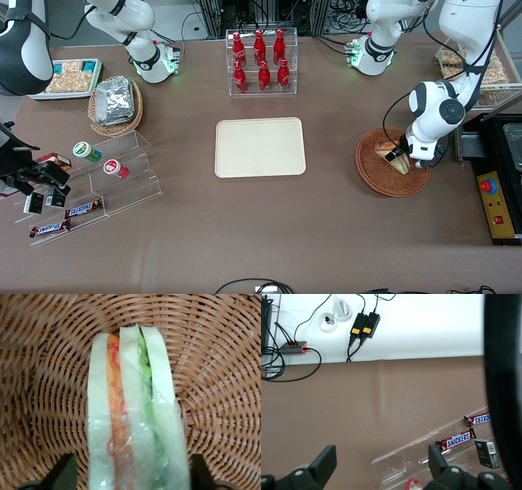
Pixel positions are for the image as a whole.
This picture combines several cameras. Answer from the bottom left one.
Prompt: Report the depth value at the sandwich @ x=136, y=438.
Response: About 5.1 inches.

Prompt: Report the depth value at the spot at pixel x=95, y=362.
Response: About 6.2 inches.

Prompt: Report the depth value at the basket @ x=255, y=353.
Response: About 7.0 inches.

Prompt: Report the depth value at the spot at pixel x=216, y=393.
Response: About 7.3 inches.

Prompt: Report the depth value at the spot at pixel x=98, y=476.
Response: About 4.7 inches.

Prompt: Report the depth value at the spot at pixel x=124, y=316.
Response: About 7.2 inches.

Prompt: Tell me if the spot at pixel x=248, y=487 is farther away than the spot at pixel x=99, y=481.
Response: Yes.

